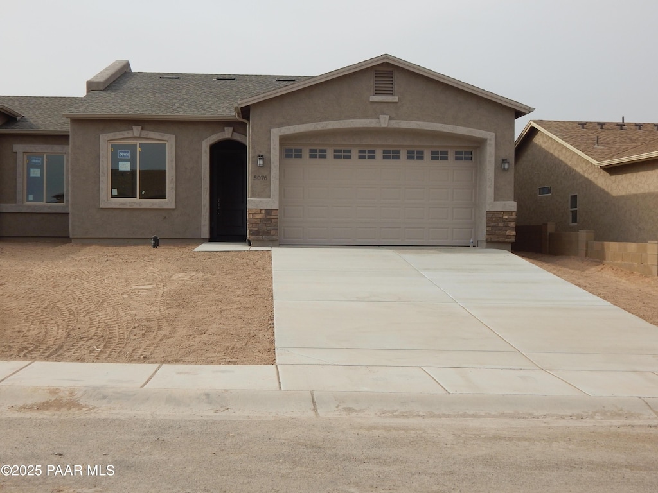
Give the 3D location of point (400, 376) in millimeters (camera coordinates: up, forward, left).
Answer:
(-1503, 7297, -828)

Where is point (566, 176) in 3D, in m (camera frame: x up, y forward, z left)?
(2.61, 23.39, -8.79)

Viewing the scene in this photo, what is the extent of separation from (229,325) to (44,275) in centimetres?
529

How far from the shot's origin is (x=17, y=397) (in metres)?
6.18

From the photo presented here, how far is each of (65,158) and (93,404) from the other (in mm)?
16379

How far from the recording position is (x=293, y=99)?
16.8 metres

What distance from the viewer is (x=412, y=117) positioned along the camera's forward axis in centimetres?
1700

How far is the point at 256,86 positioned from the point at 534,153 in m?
11.6

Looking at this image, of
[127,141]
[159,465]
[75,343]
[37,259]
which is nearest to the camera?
[159,465]

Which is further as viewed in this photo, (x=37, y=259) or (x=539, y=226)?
(x=539, y=226)

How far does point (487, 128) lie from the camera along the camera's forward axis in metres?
17.1

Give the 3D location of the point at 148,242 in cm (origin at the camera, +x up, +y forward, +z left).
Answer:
(12, 1873, 534)

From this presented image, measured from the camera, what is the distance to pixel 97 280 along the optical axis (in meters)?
12.3

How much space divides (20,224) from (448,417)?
728 inches

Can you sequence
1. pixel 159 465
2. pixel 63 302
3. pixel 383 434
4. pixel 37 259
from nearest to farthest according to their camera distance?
pixel 159 465 < pixel 383 434 < pixel 63 302 < pixel 37 259

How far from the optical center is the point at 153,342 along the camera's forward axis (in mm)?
8562

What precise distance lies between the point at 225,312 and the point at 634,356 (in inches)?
237

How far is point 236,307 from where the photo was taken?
10500 millimetres

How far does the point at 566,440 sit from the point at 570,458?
487mm

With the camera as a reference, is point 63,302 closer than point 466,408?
No

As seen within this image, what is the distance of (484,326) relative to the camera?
9844mm

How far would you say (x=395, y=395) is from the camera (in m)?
6.55
